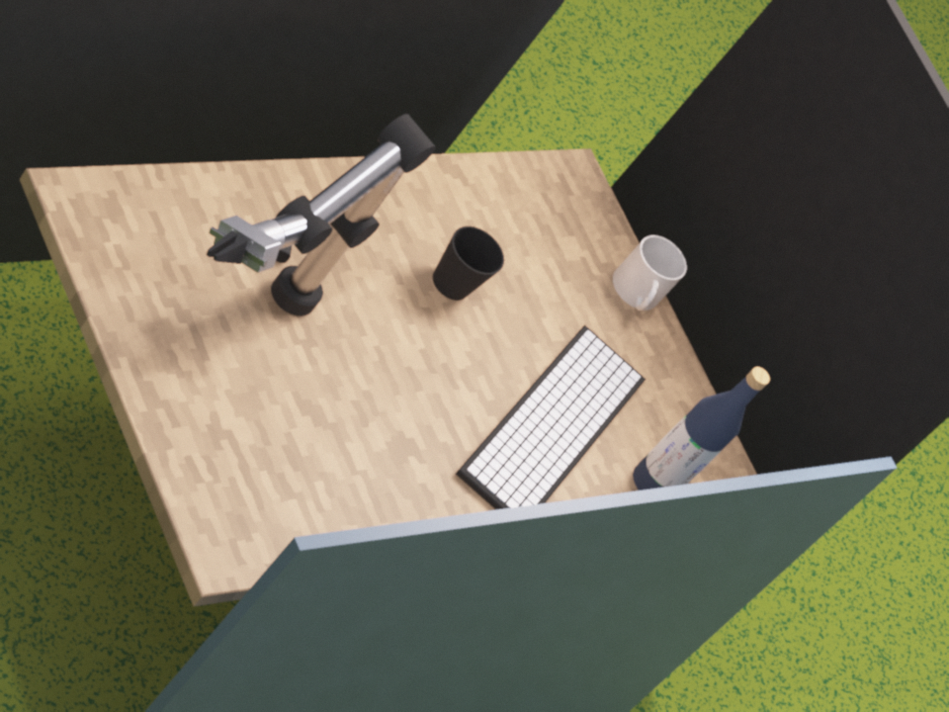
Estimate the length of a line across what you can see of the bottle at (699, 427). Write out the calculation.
Real size ≈ 7.4 cm
Endpoints: (686, 414), (721, 449)
Size in the image = √((721 − 686)² + (449 − 414)²) = 49 px
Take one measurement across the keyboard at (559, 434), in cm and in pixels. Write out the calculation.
Real size ≈ 12.8 cm
Endpoints: (520, 400), (583, 455)
Size in the image = √((583 − 520)² + (455 − 400)²) = 84 px
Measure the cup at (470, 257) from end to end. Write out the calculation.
Real size ≈ 11.8 cm
Endpoints: (438, 290), (492, 236)
Size in the image = √((492 − 438)² + (290 − 236)²) = 76 px
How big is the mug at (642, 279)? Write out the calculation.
Real size ≈ 12.2 cm
Endpoints: (625, 300), (674, 245)
Size in the image = √((674 − 625)² + (300 − 245)²) = 74 px
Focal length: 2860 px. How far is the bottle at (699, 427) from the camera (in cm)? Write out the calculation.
Distance from the camera = focal length × real size / size in the image = 2860 × 7.4 / 49 = 431.9 cm
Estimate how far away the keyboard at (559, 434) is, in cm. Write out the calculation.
Distance from the camera = focal length × real size / size in the image = 2860 × 12.8 / 84 = 435.8 cm
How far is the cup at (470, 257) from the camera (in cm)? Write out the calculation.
Distance from the camera = focal length × real size / size in the image = 2860 × 11.8 / 76 = 444.1 cm
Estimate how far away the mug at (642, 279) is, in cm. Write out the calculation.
Distance from the camera = focal length × real size / size in the image = 2860 × 12.2 / 74 = 471.5 cm
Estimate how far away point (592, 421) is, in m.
4.40
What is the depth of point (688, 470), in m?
4.33
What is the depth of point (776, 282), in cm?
468.0
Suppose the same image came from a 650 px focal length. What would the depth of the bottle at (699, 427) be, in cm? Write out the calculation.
Distance from the camera = focal length × real size / size in the image = 650 × 7.4 / 49 = 98.2 cm
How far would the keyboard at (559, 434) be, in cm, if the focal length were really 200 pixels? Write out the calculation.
Distance from the camera = focal length × real size / size in the image = 200 × 12.8 / 84 = 30.5 cm
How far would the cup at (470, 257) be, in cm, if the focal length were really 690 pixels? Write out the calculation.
Distance from the camera = focal length × real size / size in the image = 690 × 11.8 / 76 = 107.1 cm
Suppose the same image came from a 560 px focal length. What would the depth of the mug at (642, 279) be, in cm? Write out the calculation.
Distance from the camera = focal length × real size / size in the image = 560 × 12.2 / 74 = 92.3 cm
